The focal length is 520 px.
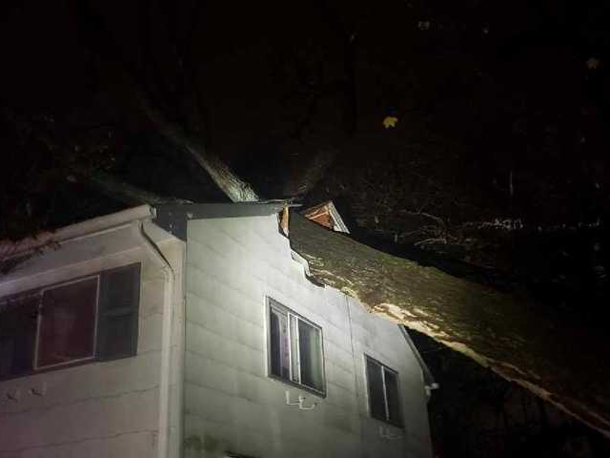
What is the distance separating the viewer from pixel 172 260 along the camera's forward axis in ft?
18.0

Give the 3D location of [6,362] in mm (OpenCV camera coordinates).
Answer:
(-3532, 1572, 5998)

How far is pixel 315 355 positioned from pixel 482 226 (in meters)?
4.70

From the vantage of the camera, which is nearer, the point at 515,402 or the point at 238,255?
the point at 238,255

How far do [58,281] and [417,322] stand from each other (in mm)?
4446

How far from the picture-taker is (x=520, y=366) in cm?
572

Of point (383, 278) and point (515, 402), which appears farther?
point (515, 402)

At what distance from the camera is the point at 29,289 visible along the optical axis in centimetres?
615

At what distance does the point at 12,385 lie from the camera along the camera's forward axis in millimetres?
5708

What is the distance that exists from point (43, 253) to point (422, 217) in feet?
24.5

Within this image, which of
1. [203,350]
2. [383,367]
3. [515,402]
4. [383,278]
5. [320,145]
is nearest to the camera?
[203,350]

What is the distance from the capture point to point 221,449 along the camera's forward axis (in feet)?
16.9

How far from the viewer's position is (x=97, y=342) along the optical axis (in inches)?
213

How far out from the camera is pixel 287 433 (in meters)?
6.32

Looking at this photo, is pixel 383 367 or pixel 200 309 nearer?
pixel 200 309

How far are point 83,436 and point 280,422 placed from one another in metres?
2.27

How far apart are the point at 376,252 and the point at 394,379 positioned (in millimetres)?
4381

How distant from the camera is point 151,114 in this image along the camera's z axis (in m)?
7.69

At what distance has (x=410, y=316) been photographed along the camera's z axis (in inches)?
262

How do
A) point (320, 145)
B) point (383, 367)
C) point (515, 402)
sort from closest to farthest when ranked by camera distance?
1. point (383, 367)
2. point (320, 145)
3. point (515, 402)

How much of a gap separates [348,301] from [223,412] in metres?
4.21

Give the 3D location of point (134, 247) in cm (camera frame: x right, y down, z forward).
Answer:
(-186, 20, 559)

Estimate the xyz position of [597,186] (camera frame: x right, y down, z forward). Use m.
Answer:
(5.12, -0.74, 9.18)
